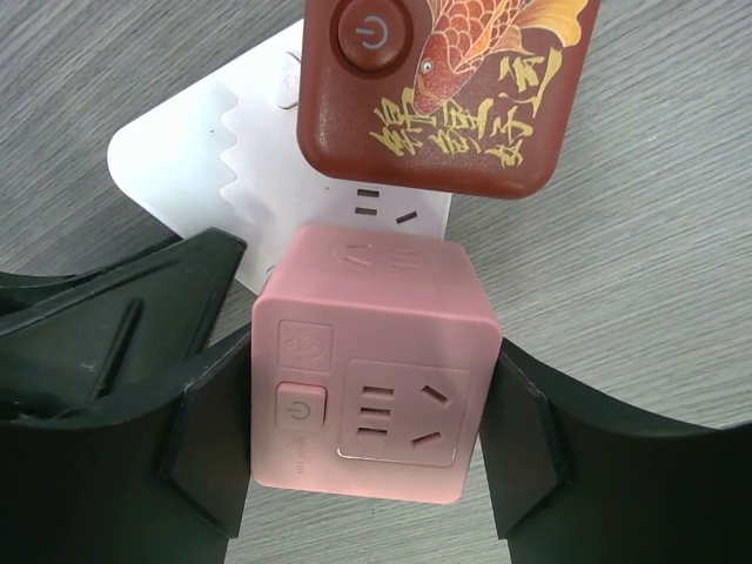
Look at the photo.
Question: whats closer to the camera the pink plug located at (377, 334) or the white adapter located at (213, 159)
Answer: the pink plug

Question: So how far is the white adapter located at (213, 159) from the pink plug located at (377, 334) (m)?
Answer: ~0.089 meters

Question: Could you tell me whether the pink plug located at (377, 334) would fit into a gap 0.03 meters wide? Reply YES or NO.
Answer: NO

